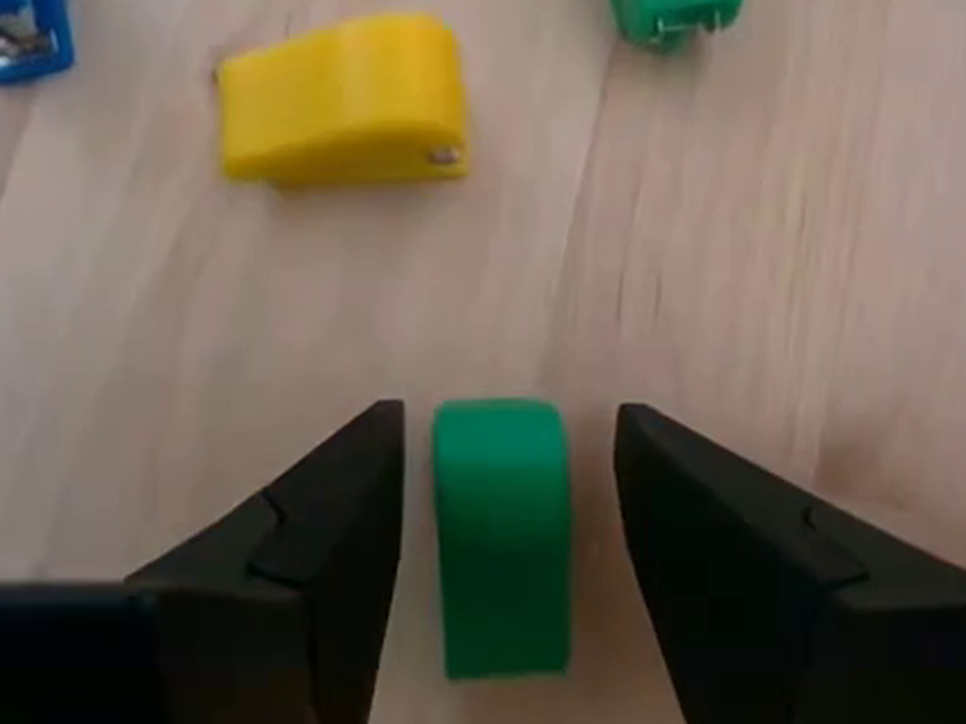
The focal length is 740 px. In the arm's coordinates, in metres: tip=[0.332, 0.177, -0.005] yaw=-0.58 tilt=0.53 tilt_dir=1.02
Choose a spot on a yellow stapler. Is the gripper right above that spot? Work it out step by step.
Yellow stapler: pixel (343, 101)
Where the gripper would land: (519, 438)
Error right in the image: about -0.026 m
Error up in the image: about 0.047 m
Image right, in the arm's axes = (cos(yaw), sin(yaw)) = (cos(-0.58), sin(-0.58)) = (0.836, -0.548)
Image up, in the arm's axes = (-sin(yaw), cos(yaw)) = (0.548, 0.836)
Move = error right * image right + error up * image up = -0.026 * (0.836, -0.548) + 0.047 * (0.548, 0.836) = (0.004, 0.054) m
New position = tip + move = (0.332, 0.177) + (0.004, 0.054) = (0.336, 0.231) m
Distance to move = sqrt(0.004^2 + 0.054^2) = 0.054 m
Lined up (within 0.02 m)? 0.054 >= 0.02, so no
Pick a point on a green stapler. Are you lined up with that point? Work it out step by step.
Green stapler: pixel (501, 531)
Where the gripper would land: (519, 438)
Error right in the image: about -0.004 m
Error up in the image: about -0.011 m
Image right, in the arm's axes = (cos(yaw), sin(yaw)) = (cos(-0.58), sin(-0.58)) = (0.836, -0.548)
Image up, in the arm's axes = (-sin(yaw), cos(yaw)) = (0.548, 0.836)
Move = error right * image right + error up * image up = -0.004 * (0.836, -0.548) + (-0.011) * (0.548, 0.836) = (-0.009, -0.007) m
New position = tip + move = (0.332, 0.177) + (-0.009, -0.007) = (0.323, 0.170) m
Distance to move = sqrt((-0.009)^2 + (-0.007)^2) = 0.011 m
Lined up (within 0.02 m)? 0.011 < 0.02, so yes
